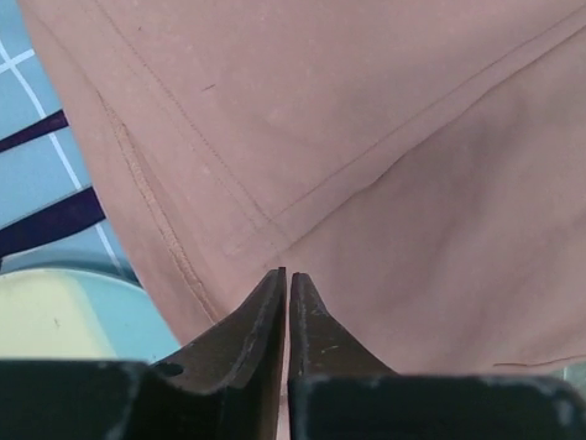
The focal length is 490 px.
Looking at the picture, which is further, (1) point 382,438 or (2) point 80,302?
(2) point 80,302

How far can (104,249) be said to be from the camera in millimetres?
246

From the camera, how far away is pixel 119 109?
22.5 cm

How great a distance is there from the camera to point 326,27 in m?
0.21

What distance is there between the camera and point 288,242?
22.6cm

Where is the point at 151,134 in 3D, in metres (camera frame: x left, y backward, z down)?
(0.065, -0.225, -0.039)

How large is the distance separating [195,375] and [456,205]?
174mm

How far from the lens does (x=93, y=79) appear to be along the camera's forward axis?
8.86 inches

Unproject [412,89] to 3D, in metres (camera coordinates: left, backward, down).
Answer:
(-0.052, -0.211, -0.057)

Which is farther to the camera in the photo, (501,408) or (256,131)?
(256,131)

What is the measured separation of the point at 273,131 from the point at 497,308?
13.4 cm

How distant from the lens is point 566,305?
0.22m

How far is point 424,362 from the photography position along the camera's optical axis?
0.763ft

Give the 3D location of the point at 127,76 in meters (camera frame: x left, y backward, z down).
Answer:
(0.074, -0.221, -0.065)

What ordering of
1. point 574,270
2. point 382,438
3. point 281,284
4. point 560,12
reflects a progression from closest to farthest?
point 382,438, point 281,284, point 560,12, point 574,270

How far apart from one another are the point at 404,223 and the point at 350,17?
0.09m

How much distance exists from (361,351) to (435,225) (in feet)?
0.48

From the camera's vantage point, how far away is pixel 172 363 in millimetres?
79

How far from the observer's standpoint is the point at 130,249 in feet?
0.78

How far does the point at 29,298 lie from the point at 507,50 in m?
0.26

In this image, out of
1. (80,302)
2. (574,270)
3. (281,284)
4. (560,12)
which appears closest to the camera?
(281,284)

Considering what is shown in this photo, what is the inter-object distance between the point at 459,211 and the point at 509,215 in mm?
23
